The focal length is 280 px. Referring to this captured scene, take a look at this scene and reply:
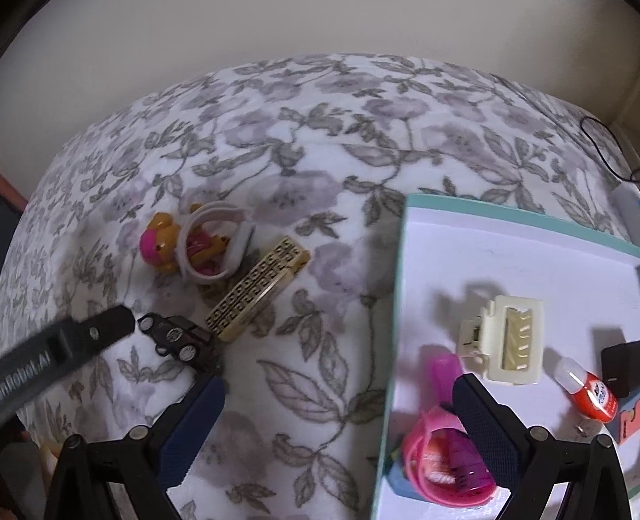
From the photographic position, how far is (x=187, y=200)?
0.233 meters

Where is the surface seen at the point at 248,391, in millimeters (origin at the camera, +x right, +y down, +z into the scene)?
(-47, 82, 156)

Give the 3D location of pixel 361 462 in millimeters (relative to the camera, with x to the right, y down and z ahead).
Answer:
(23, 119, 129)

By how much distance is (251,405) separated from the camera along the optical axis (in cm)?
15.2

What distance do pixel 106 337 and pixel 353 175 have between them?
0.666ft

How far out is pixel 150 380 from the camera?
16.7 centimetres

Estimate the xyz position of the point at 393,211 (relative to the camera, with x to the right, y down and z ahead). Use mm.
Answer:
(54, -37, 196)

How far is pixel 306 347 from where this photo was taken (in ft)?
0.539

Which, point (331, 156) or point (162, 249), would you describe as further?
point (331, 156)

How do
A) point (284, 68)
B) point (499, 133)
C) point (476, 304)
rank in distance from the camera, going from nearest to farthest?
point (476, 304) → point (499, 133) → point (284, 68)

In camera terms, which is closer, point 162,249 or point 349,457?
point 349,457

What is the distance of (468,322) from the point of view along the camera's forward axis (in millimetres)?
147

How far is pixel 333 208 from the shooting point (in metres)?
0.203

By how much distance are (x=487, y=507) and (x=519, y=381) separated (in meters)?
0.094

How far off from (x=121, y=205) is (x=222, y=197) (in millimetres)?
147

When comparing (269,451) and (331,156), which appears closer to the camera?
(269,451)

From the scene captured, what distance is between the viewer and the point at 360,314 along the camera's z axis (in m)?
0.168

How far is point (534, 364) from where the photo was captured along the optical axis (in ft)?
0.352

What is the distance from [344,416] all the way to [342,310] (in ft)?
0.217

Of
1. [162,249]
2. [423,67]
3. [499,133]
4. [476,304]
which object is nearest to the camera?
[476,304]

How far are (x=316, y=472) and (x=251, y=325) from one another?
104mm

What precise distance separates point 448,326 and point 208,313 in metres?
0.163

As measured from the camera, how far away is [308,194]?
0.697 feet
